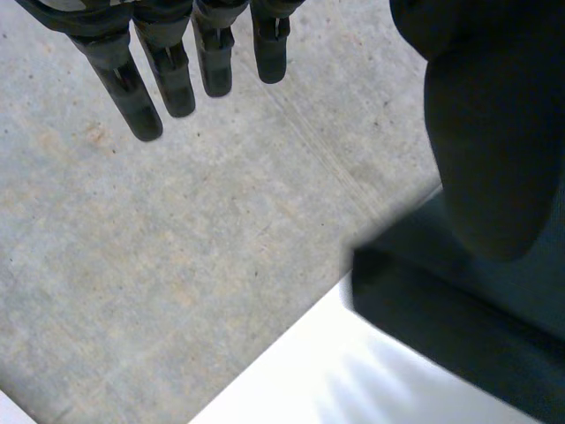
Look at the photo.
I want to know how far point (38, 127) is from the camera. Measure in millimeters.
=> 479 mm
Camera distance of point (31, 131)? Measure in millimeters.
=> 478 mm
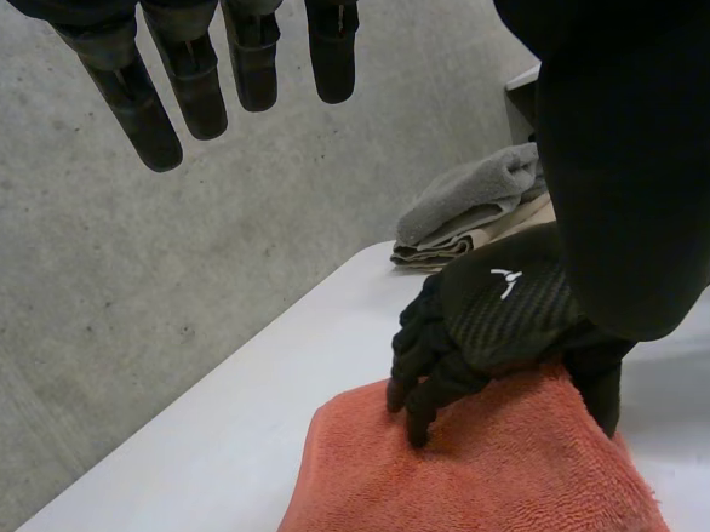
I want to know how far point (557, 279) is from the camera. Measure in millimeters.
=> 245 mm
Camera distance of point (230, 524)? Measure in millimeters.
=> 379 mm
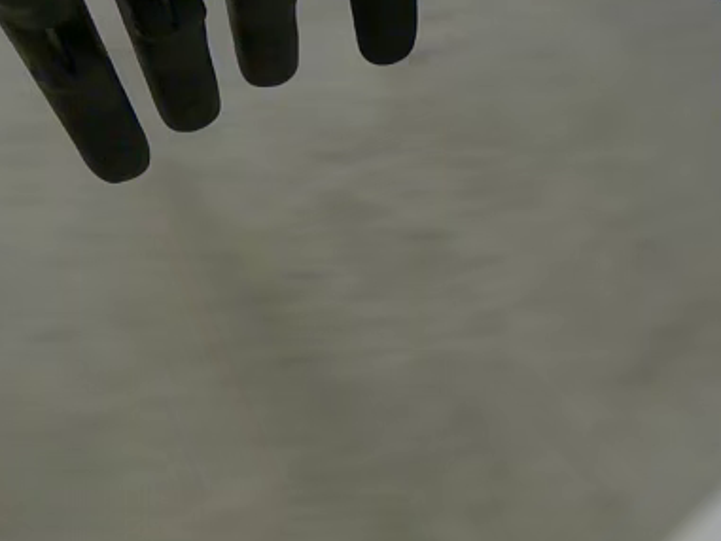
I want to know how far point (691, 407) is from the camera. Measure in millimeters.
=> 771 mm
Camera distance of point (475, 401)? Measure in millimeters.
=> 704 mm
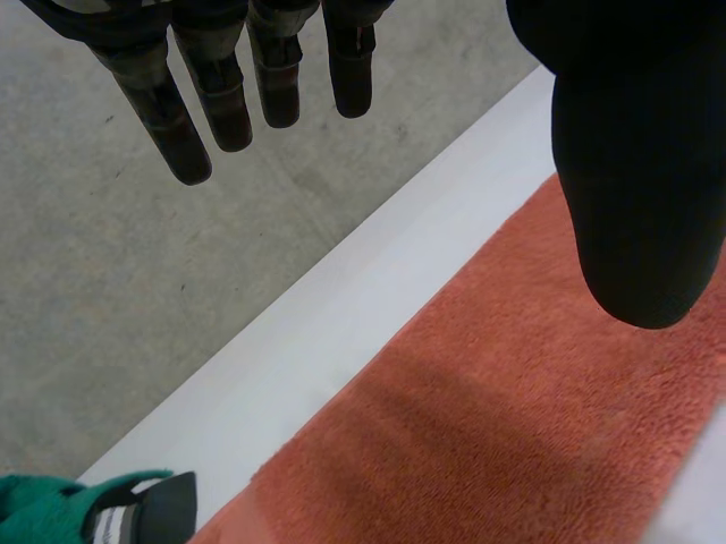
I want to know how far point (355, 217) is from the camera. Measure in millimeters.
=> 712 mm
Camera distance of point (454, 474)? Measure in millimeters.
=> 212 mm
